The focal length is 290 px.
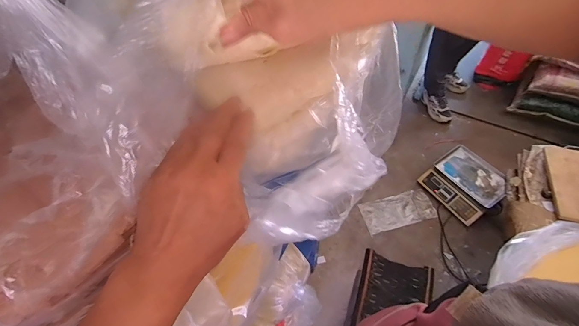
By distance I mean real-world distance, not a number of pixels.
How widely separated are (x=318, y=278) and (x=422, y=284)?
18.61 inches

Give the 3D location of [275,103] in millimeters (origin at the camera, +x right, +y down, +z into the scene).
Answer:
(-13, -54, 268)

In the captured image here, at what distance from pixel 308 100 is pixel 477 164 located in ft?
5.391

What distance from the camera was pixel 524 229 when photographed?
1028mm

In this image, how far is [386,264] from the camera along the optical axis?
3.651ft

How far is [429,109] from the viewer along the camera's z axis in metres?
2.042

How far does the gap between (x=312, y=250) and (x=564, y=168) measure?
0.977 m

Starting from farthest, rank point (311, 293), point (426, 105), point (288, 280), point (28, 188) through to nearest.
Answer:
point (426, 105), point (311, 293), point (288, 280), point (28, 188)

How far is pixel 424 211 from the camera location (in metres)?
1.561

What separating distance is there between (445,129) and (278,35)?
81.12 inches

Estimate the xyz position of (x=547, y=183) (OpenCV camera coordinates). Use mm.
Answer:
(949, 75, 1072)

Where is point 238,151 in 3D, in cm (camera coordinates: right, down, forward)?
(-4.0, -0.9, 23.1)

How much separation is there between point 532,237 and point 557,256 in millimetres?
77

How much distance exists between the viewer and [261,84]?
27.6 centimetres

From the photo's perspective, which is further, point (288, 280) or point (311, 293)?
point (311, 293)

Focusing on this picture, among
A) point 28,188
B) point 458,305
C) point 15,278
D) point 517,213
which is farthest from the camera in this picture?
point 517,213

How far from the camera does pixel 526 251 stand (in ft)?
3.008

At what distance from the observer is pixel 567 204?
100.3 cm

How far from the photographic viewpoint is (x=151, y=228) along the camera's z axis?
20.1 cm

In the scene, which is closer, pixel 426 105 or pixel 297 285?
pixel 297 285

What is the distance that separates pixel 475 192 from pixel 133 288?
168.2 centimetres

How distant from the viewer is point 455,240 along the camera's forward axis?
146.6 centimetres

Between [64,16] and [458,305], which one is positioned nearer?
[64,16]
